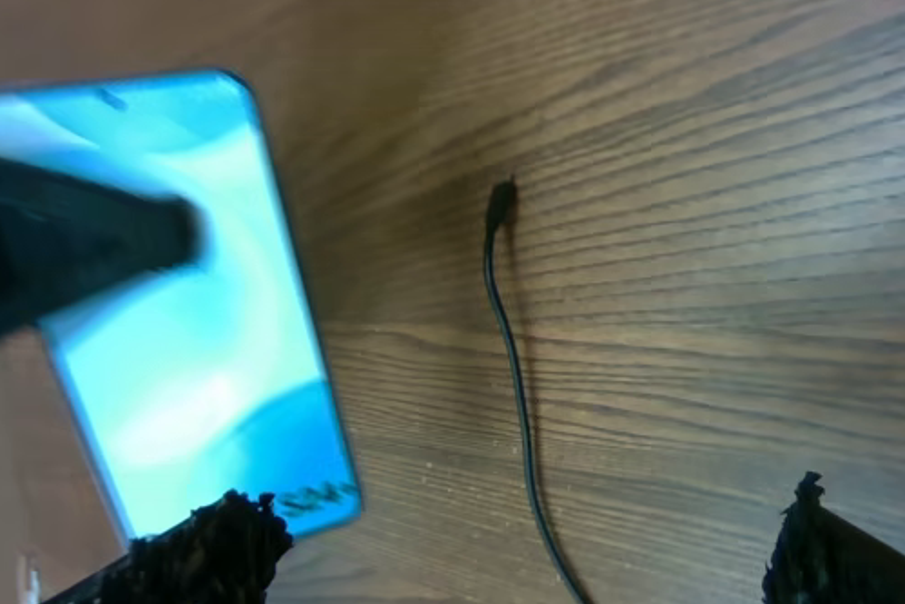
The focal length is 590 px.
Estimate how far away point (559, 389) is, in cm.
29.6
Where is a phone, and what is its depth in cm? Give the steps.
Pixel: (185, 350)
Edge pixels: (46, 339), (298, 271)
Span in the image = √((298 − 46)² + (339 − 271)²) = 261 px
Real span ≈ 7.4 cm
Distance from the camera = focal length × real span / span in the image = 590 × 7.4 / 261 = 16.7 cm
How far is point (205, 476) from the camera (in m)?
0.20
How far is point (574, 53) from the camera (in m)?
0.28
